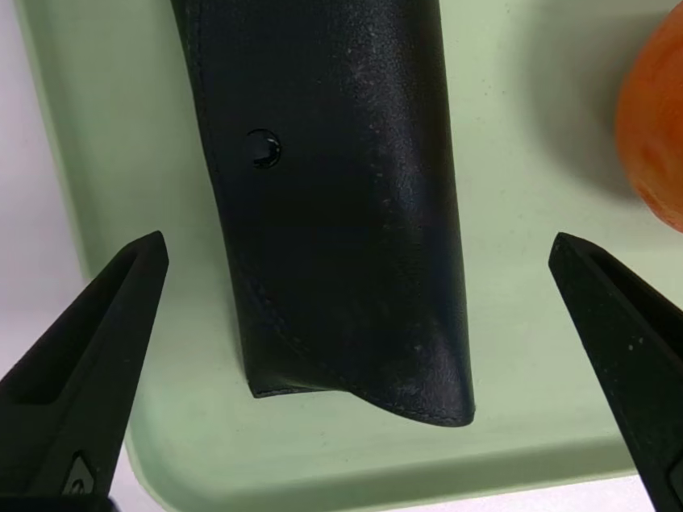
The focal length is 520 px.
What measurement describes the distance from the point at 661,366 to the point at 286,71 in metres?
0.10

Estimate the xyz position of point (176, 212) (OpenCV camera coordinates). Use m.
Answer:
(-0.054, -0.014, 0.168)

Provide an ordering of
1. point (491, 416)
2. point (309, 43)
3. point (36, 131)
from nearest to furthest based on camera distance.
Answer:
1. point (309, 43)
2. point (36, 131)
3. point (491, 416)

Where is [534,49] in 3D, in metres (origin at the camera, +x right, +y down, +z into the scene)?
(0.060, -0.065, 0.166)

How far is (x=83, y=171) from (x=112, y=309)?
9.3 cm

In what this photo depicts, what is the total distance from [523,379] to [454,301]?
0.06 m

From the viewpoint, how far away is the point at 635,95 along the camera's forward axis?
0.468ft

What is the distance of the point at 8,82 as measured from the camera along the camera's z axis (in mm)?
158

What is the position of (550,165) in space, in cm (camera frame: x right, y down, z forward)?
(6.8, -3.0, 17.4)

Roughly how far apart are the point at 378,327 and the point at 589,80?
4.14 inches

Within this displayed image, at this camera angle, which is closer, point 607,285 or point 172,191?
point 607,285

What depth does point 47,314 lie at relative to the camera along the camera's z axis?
17.4 cm

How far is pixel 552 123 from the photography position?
17.1 cm

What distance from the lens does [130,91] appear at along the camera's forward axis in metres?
0.16

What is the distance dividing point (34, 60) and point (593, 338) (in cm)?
17.3

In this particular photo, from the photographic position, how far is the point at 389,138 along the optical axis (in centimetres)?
13.3

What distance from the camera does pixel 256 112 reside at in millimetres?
134

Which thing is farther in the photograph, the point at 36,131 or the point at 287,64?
the point at 36,131

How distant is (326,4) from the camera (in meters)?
0.12

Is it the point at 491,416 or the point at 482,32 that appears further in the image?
the point at 491,416

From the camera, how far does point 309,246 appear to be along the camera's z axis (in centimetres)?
14.1

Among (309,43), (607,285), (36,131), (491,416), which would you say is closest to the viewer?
(607,285)
